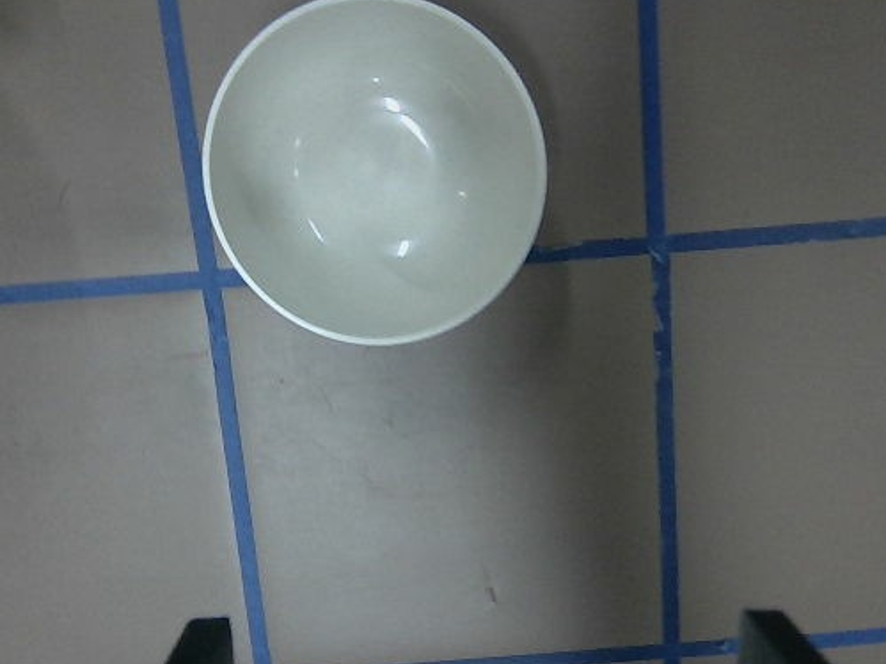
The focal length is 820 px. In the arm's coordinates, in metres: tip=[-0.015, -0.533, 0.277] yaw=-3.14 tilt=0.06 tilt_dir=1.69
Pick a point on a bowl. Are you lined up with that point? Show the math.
Bowl: at (373, 153)
Where the gripper would land: (439, 346)
Offset right in the image ≈ -0.033 m
Offset up in the image ≈ 0.103 m
Image right, in the arm's axes = (cos(yaw), sin(yaw)) = (cos(-3.14), sin(-3.14)) = (-1.000, -0.002)
Image up, in the arm's axes = (-sin(yaw), cos(yaw)) = (0.002, -1.000)
Move = offset right × image right + offset up × image up = -0.033 × (-1.000, -0.002) + 0.103 × (0.002, -1.000) = (0.033, -0.103) m
Target = tip + move = (-0.015, -0.533) + (0.033, -0.103) = (0.018, -0.636) m
Distance to move = √(0.033² + (-0.103)²) = 0.108 m
Lined up (within 0.02 m)? 0.108 ≥ 0.02, so no
